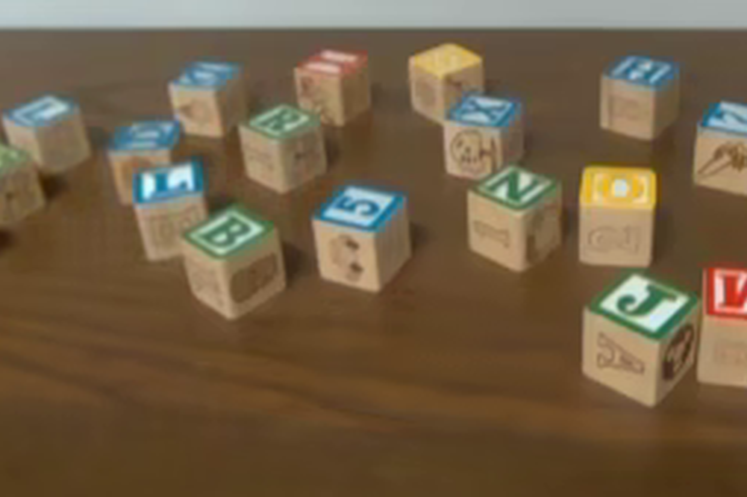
Is the small wooden cube at (639,319) more than 3 centimeters wide, edge to edge?
Answer: Yep.
